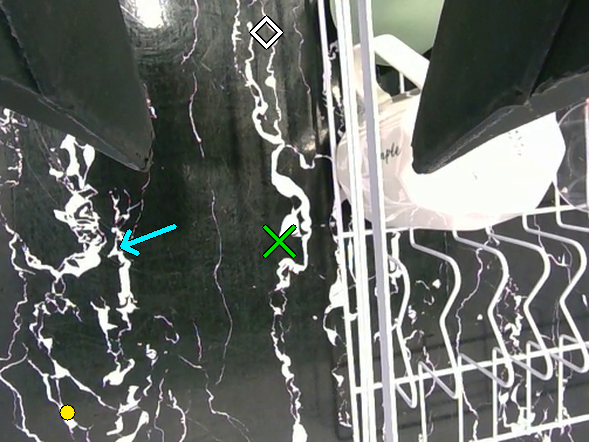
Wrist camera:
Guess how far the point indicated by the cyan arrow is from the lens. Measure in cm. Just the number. 28.9
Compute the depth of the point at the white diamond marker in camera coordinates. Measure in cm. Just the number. 30.2
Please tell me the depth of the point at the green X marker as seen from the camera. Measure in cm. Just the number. 31.6
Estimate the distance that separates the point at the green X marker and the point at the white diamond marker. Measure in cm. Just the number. 14.1
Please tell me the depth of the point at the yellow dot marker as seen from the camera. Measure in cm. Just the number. 28.8
